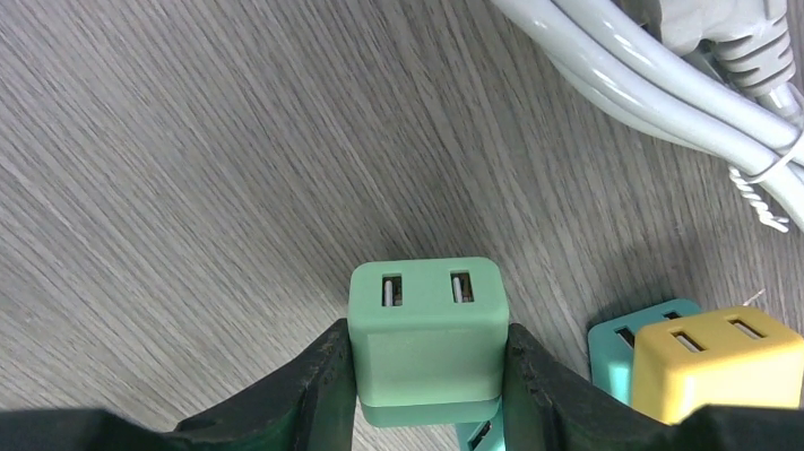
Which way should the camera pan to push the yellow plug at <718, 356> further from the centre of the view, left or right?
left
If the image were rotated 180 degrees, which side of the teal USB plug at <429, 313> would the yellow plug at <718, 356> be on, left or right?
left
